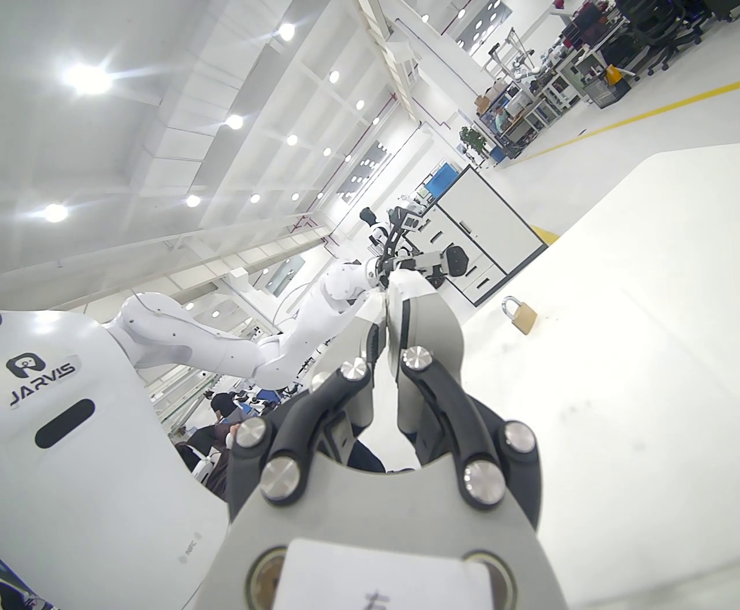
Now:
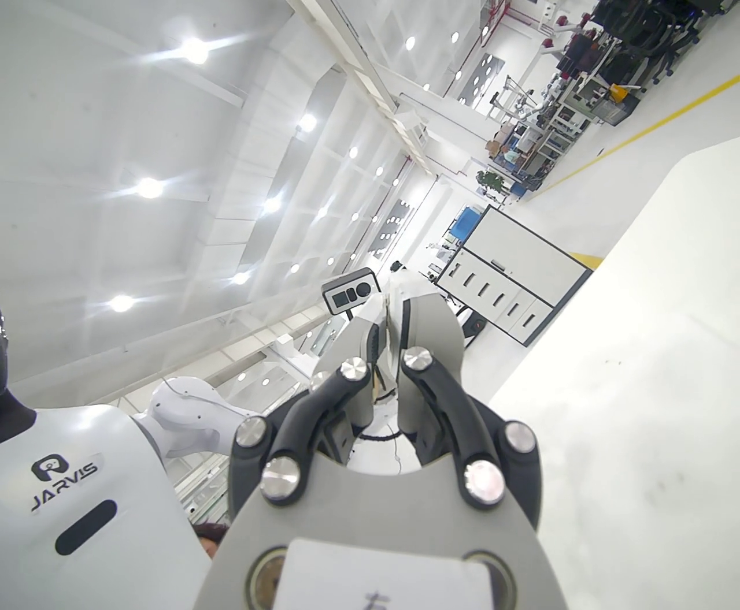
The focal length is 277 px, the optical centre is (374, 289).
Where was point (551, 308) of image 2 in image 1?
[505, 275]
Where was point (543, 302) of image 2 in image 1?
[499, 268]
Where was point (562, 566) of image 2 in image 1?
hidden
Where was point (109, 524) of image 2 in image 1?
[87, 421]
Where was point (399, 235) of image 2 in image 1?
[371, 180]
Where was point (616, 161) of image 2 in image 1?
[591, 144]
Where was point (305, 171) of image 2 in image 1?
[279, 88]
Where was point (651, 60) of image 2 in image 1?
[652, 50]
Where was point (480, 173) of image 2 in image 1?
[464, 129]
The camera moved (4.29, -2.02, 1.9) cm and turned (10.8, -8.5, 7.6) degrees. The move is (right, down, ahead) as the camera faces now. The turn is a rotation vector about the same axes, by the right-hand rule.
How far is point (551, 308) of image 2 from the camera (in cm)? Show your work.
In image 1: (505, 275)
Lens distortion: small
With the camera's turn undone = (505, 275) rotated by (-10.8, 8.5, -7.6) degrees = (560, 307)
Disparity in x = 560 - 551 = 9 px, too small to triangulate
Depth by eye ~ 205.3 cm
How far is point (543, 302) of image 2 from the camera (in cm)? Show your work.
In image 1: (499, 268)
Lens distortion: small
With the camera's turn undone = (499, 268) rotated by (-10.8, 8.5, -7.6) degrees = (551, 300)
Disparity in x = 551 - 543 = 8 px, too small to triangulate
Depth by eye ~ 205.8 cm
